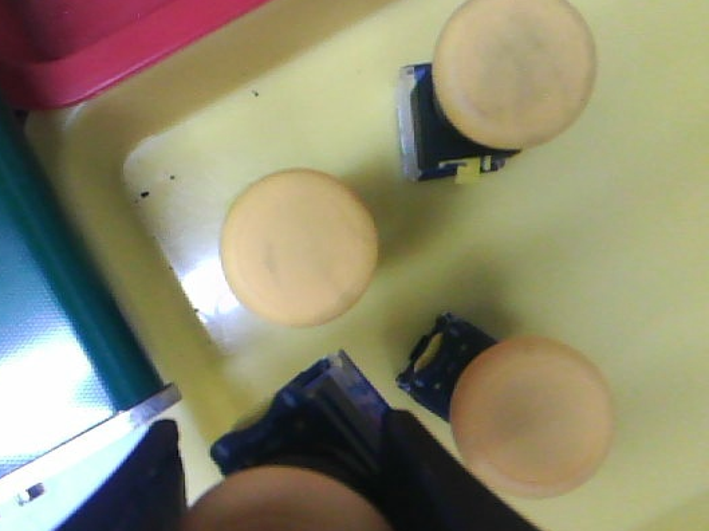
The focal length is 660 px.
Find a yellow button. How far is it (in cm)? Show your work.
Pixel: (513, 65)
Edges: (433, 66), (594, 66)
Apparent span = 594 − 433 = 161 px
True span ≈ 3.7 cm
Depth = focal length × true span / apparent span = 660 × 3.7 / 161 = 15.2 cm
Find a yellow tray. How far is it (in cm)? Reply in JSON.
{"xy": [576, 246], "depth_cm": 23.2}
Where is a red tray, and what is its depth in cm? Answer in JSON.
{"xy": [60, 40], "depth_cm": 23.1}
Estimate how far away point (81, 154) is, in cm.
20.9
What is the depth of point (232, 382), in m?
0.23
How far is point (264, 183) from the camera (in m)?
0.16
